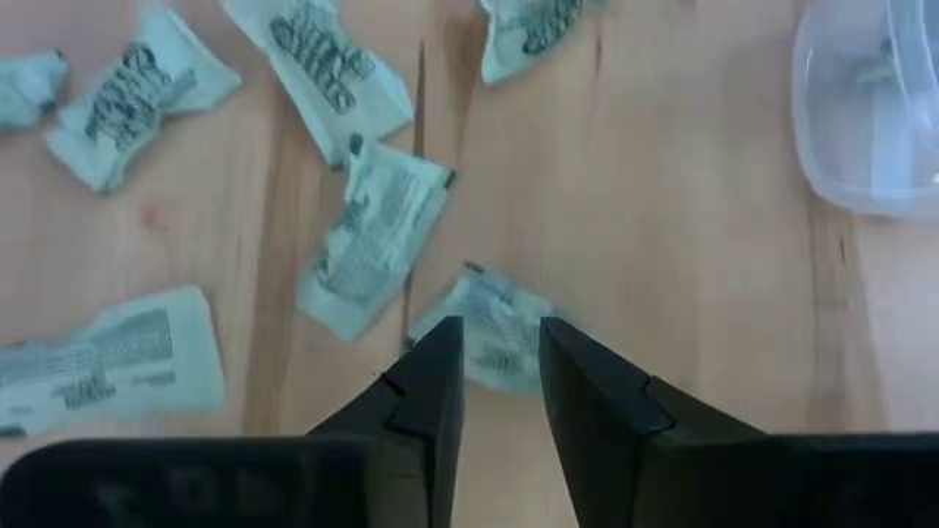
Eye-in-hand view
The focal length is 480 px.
Using the usual image convention with the origin at the top-left corner, which has a greater row index: the packet @ x=399, y=184 or the pale green Stevia sachet @ x=34, y=74? The packet
To start with the leftmost of the two items in the image, which should the arm pick up, the packet @ x=399, y=184 or the pale green Stevia sachet @ x=34, y=74? The pale green Stevia sachet
Suppose the pale green Stevia sachet @ x=34, y=74 stays put and the packet @ x=399, y=184 is blown toward it. Would the packet @ x=399, y=184 drift to the right in the photo? No
